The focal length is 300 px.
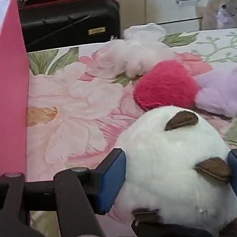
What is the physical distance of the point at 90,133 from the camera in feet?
0.984

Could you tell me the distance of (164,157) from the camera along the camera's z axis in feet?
0.467

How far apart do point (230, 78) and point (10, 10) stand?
239 millimetres

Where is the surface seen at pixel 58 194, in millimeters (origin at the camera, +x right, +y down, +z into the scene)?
(-19, 23, 88)

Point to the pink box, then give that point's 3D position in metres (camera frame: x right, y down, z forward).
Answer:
(1, 94), at (-0.090, -0.016, 0.218)

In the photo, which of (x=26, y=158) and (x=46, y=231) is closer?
(x=46, y=231)

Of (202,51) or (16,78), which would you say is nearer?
(16,78)

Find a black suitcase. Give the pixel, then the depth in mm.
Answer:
(70, 18), 798 mm

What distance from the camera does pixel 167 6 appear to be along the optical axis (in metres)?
1.098

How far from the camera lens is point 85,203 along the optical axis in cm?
8.3

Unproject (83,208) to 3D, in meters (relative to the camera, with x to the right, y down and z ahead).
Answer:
(-0.010, 0.025, 0.080)

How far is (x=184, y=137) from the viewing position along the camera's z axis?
5.70 inches

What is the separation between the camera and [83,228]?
0.231 feet

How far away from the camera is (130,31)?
35.0cm

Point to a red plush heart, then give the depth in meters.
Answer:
[167,87], 0.296 meters

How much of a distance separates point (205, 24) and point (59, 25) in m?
0.637

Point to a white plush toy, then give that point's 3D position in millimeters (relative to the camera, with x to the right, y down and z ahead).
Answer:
(171, 151), at (25, 16, 142)

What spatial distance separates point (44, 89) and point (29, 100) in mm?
25

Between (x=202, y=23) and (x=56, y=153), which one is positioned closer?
(x=56, y=153)

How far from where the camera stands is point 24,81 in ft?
1.087

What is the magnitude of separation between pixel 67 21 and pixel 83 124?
0.570 meters

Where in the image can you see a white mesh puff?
(139, 50)
